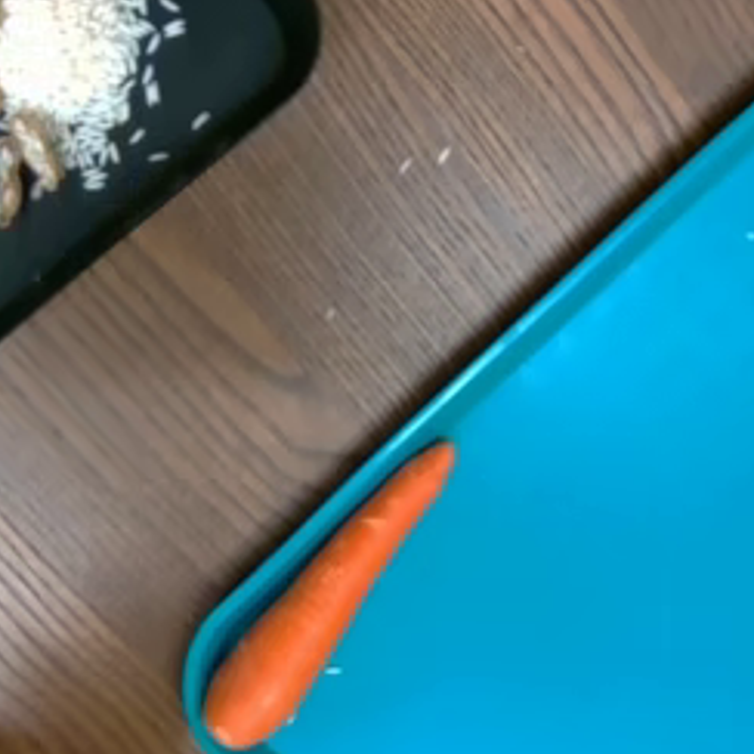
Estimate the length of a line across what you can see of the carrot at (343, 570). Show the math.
Actual size ≈ 13.4 cm
Endpoints: (219, 742), (437, 442)
Apparent size = √((437 − 219)² + (742 − 442)²) = 371 px
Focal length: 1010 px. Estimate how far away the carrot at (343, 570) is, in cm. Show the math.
Distance from the camera = focal length × actual size / apparent size = 1010 × 13.4 / 371 = 36.5 cm
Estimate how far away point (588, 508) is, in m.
0.377
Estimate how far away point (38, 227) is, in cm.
33.7
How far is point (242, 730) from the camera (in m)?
0.363
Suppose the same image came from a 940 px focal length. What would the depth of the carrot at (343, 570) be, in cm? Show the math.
Distance from the camera = focal length × actual size / apparent size = 940 × 13.4 / 371 = 34.0 cm
